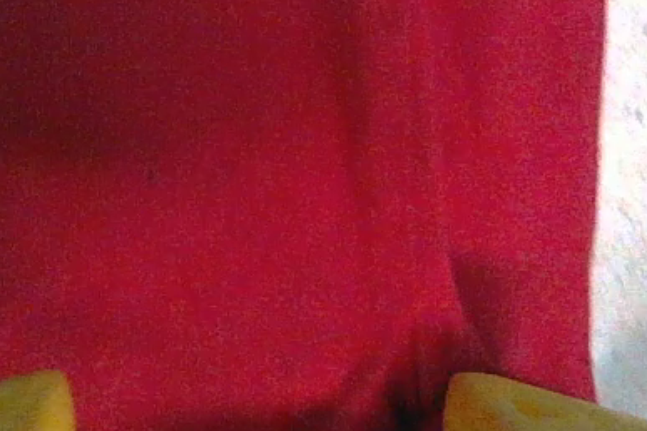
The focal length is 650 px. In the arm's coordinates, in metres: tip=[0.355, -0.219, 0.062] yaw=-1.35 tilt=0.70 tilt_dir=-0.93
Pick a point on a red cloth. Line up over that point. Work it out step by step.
Red cloth: at (174, 87)
Going straight down, the gripper lands at: (132, 316)
Error right in the picture ~ 0.012 m
Error up in the picture ~ 0.042 m
Picture right, in the arm's axes = (cos(yaw), sin(yaw)) = (cos(-1.35), sin(-1.35)) = (0.219, -0.976)
Picture up, in the arm's axes = (-sin(yaw), cos(yaw)) = (0.976, 0.219)
Move = error right * picture right + error up * picture up = 0.012 * (0.219, -0.976) + 0.042 * (0.976, 0.219) = (0.044, -0.003) m
Target = tip + move = (0.355, -0.219) + (0.044, -0.003) = (0.399, -0.222) m
Length of the move = sqrt(0.044**2 + (-0.003)**2) = 0.044 m
Already lined up (within 0.02 m)? 0.044 >= 0.02, so no
